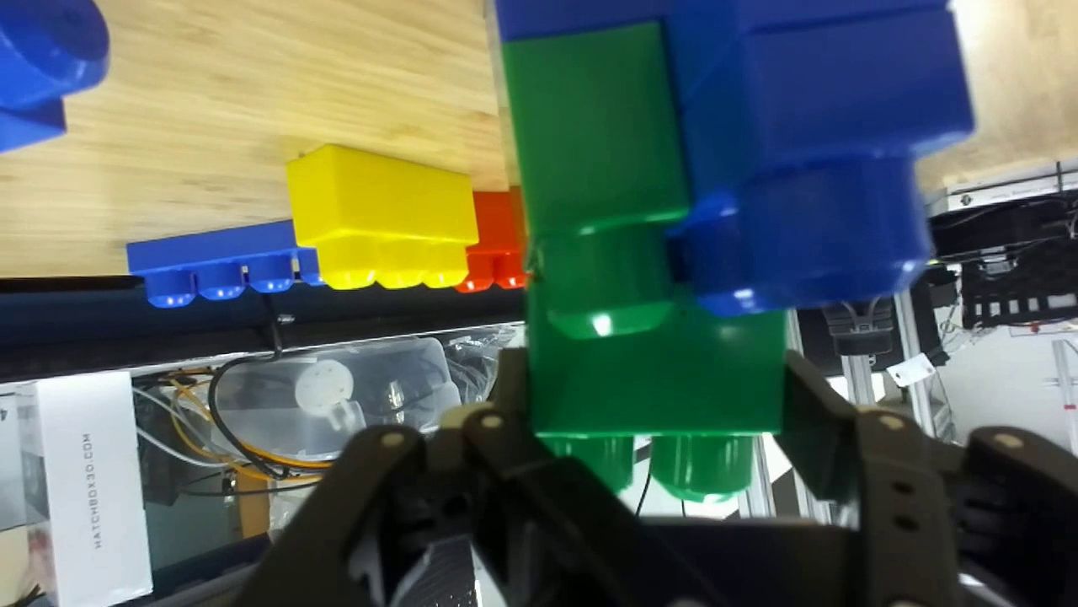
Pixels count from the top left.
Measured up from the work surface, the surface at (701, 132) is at 2.6 inches.
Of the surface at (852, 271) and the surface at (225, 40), the surface at (225, 40) is lower.
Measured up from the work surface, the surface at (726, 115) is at 2.6 inches.
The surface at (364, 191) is 0.7 inches above the work surface.
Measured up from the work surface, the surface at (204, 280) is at 1.0 inches.
